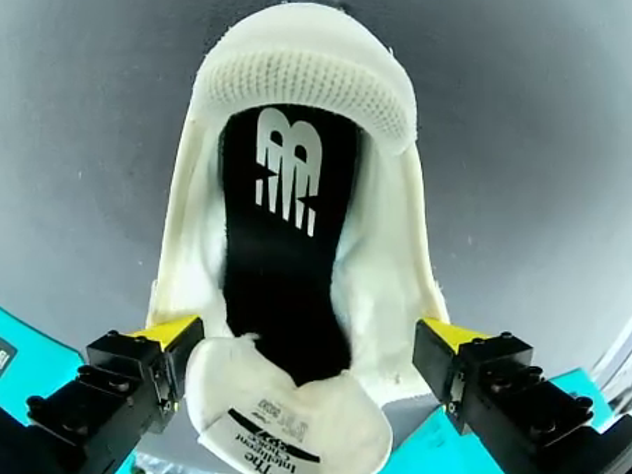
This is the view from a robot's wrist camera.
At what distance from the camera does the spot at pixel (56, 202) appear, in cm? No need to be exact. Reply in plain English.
16 cm, roughly.
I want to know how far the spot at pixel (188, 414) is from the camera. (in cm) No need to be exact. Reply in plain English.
Estimated at 29 cm.
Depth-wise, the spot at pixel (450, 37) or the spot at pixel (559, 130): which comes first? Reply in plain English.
That's the spot at pixel (450, 37).
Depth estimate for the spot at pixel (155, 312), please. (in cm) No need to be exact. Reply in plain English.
Looks like 9 cm.
